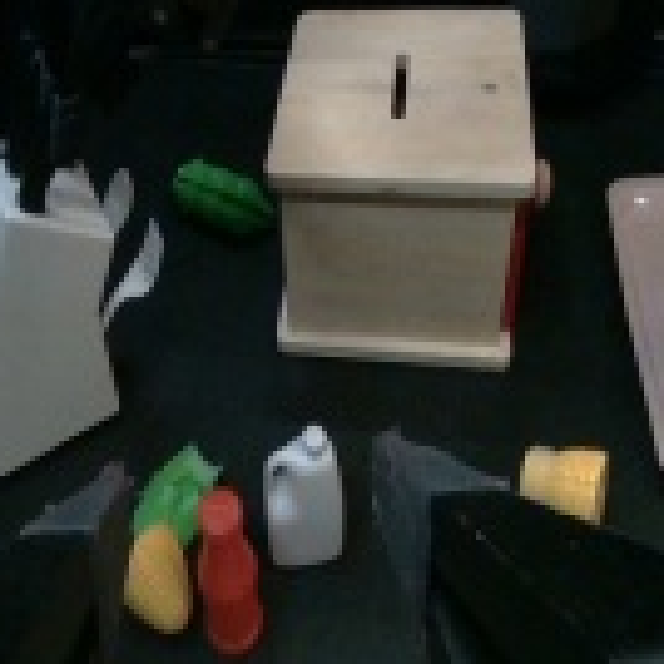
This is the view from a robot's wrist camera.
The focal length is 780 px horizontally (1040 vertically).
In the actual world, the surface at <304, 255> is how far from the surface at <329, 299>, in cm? 2.4 cm.
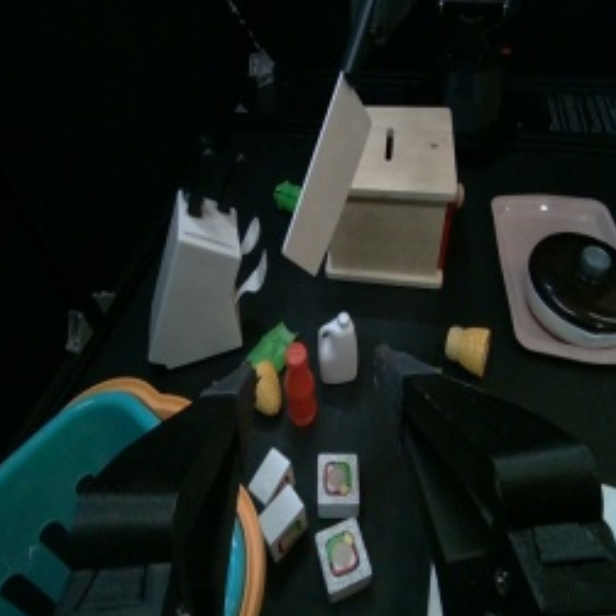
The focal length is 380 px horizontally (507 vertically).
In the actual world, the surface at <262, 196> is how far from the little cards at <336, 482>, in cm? 31.2 cm.
